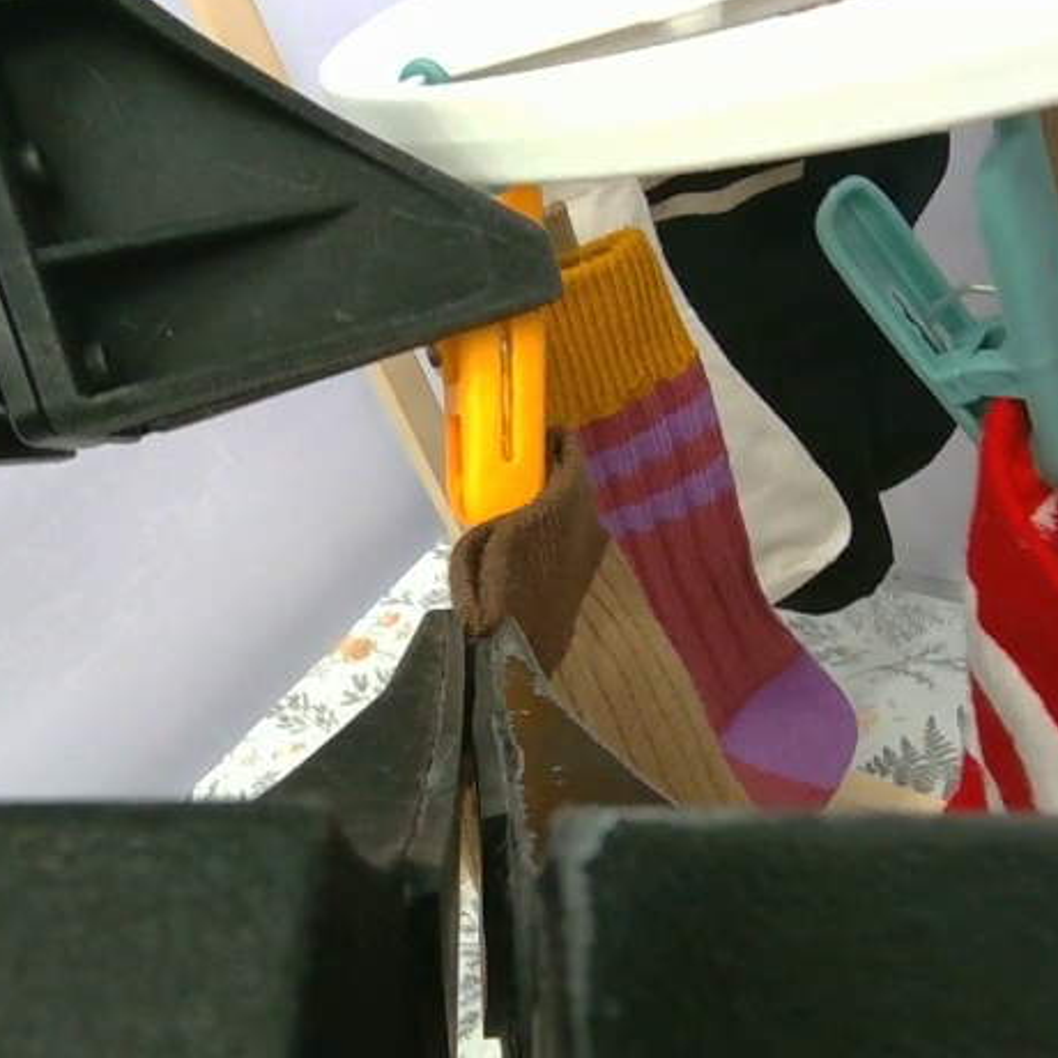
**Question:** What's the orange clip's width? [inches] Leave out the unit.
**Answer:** 0.7

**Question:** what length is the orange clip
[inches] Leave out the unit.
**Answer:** 1.2

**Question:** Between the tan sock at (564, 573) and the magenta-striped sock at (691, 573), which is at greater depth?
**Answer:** magenta-striped sock

